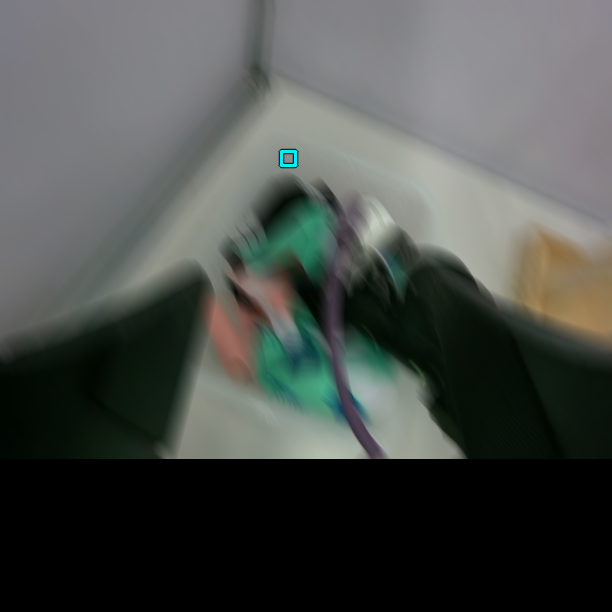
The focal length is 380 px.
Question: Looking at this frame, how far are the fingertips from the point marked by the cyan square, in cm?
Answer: 41.8 cm

